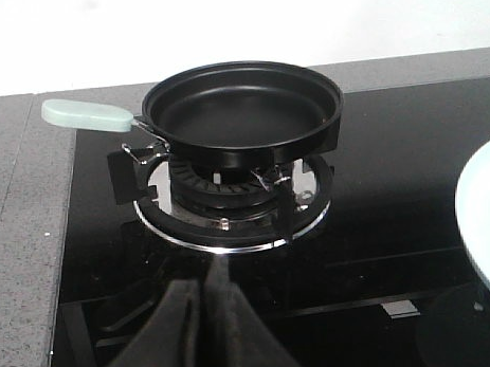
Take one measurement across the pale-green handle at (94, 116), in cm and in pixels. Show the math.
Real span ~ 6.4 cm
Endpoints: (41, 110), (132, 121)
Span in pixels = sqrt((132 - 41)**2 + (121 - 110)**2) = 92 px
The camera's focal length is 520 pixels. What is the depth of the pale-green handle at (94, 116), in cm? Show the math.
Depth = focal length * real span / span in pixels = 520 * 6.4 / 92 = 36.2 cm
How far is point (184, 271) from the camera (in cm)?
39.7
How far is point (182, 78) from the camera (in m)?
0.48
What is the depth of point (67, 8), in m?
0.63
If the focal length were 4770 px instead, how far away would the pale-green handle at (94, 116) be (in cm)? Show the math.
Depth = focal length * real span / span in pixels = 4770 * 6.4 / 92 = 331.8 cm
